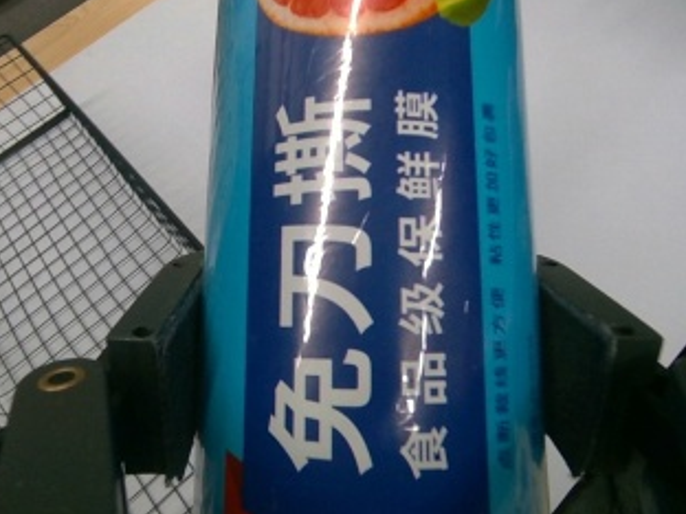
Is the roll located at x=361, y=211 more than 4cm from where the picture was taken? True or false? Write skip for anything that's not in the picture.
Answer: true
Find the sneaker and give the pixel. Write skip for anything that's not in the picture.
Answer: skip
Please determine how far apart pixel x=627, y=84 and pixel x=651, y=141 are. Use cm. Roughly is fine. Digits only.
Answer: 5
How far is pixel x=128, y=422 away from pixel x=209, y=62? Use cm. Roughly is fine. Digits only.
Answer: 38
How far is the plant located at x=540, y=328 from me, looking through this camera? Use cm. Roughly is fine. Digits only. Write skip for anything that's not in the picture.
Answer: skip
